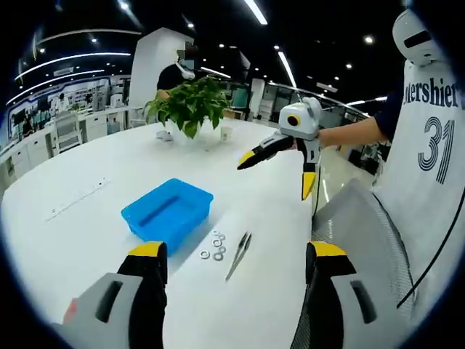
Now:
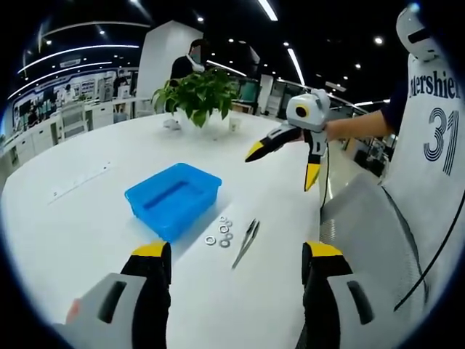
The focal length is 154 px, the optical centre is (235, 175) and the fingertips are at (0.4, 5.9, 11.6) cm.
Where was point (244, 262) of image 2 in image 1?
[237, 274]
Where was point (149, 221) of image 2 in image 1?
[145, 237]
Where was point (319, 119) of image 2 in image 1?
[311, 128]
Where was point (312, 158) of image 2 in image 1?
[306, 166]
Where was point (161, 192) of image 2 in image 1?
[156, 208]
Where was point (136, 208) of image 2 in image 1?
[133, 225]
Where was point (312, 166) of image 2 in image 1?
[307, 174]
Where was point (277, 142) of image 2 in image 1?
[270, 150]
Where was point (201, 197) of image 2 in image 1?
[194, 212]
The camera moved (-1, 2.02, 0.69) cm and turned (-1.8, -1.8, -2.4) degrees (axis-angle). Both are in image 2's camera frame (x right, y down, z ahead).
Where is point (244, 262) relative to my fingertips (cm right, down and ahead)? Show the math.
Same point in image 1: (237, 274)
Lens distortion: too large to triangulate
Depth ≈ 21.8 cm
Right of the camera ≈ 1.4 cm
Down from the camera ≈ 13.9 cm
From the fingertips = (right, down, depth) - fingertips = (1.4, 13.9, 21.8) - (0.4, 5.9, 11.6) = (1.0, 8.0, 10.2) cm
Is that point where the fingertips would close? no
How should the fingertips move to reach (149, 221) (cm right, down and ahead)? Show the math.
Same point in image 1: (145, 237)
Lens distortion: too large to triangulate
Depth ≈ 20.0 cm
Right of the camera ≈ -13.1 cm
Down from the camera ≈ 7.0 cm
From the fingertips = (right, down, depth) - fingertips = (-13.1, 7.0, 20.0) - (0.4, 5.9, 11.6) = (-13.5, 1.1, 8.4) cm
Is that point where the fingertips would close? no
